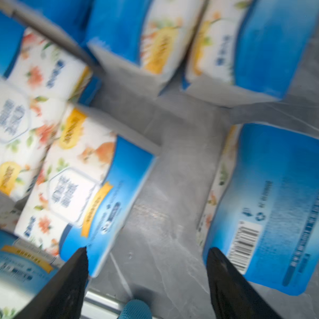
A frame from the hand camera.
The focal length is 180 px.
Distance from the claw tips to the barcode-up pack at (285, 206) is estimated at 127 mm.
